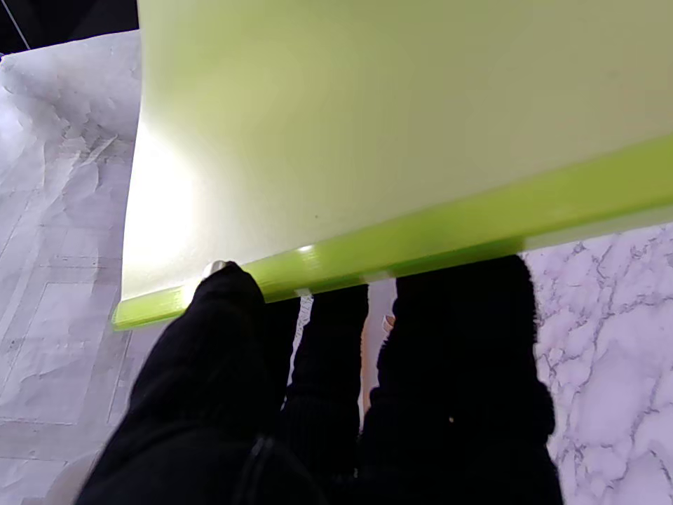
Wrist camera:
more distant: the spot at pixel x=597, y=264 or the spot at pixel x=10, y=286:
The spot at pixel x=10, y=286
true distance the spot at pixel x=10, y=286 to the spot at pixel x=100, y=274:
15.0 centimeters
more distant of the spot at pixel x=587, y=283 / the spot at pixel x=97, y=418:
The spot at pixel x=97, y=418
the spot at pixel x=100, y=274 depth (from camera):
60.9 centimeters
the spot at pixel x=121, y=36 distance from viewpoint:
87.8 centimeters
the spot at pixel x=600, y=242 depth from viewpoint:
35.3 centimeters
